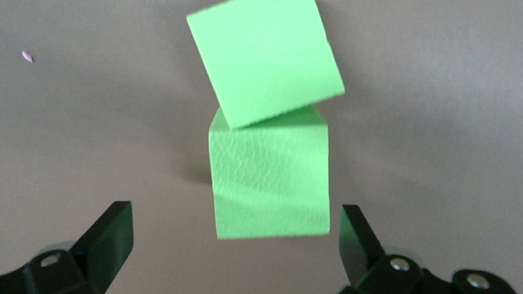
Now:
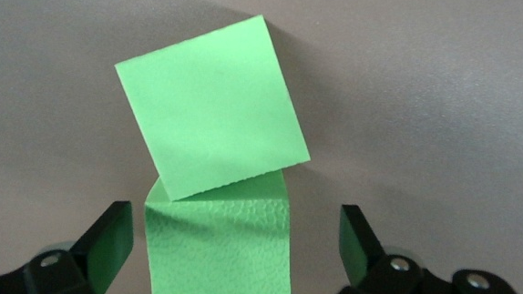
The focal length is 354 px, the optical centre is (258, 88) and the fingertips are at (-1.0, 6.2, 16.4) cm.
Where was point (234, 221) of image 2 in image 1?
[282, 145]
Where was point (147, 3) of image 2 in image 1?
out of view
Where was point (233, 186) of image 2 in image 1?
[282, 118]
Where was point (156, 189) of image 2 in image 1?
[218, 120]
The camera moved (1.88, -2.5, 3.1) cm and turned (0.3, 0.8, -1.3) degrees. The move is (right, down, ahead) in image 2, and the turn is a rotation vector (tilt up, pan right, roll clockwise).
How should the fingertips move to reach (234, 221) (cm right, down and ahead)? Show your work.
Match in image 1: (282, 145)
Lens distortion: small
Corrected for the turn = (282, 145) rotated by (-0.3, -0.8, 1.3) degrees = (276, 147)
Disparity in y = 147 - 221 = -74 px
Pixels from centre = 147 - 88 = 59 px
Depth = (focal length * move down - pixels from centre * move ahead) / disparity = (354 * (-2.5) - 59 * 3.1) / (-74) = (-885 - 182.9) / (-74) = -1067.9 / (-74) = 14.4 cm
Right of the camera = (x - centre x) * depth / focal length = (234 - 258) * 14.4 / 354 = -1.0 cm
Down from the camera = (y - centre y) * depth / focal length = (221 - 88) * 14.4 / 354 = 5.4 cm
From the fingertips = (right, down, depth) - fingertips = (-1.0, 5.4, 14.4) - (-1.0, 6.2, 16.4) = (0.0, -0.8, -2.0) cm
If I closed now, would that point be between the fingertips? yes
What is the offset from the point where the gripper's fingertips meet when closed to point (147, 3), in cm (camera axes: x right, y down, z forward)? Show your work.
Match in image 1: out of view, so can't triangulate
Estimated depth: about 19.0 cm
Right of the camera = (x - centre x) * depth / focal length = (147 - 258) * 19.0 / 354 = -6.0 cm
Down from the camera = (y - centre y) * depth / focal length = (3 - 88) * 19.0 / 354 = -4.6 cm
From the fingertips = (right, down, depth) - fingertips = (-6.0, -4.6, 19.0) - (-1.0, 6.2, 16.4) = (-5.0, -10.8, 2.6) cm
If I closed now, would that point be between the fingertips? no
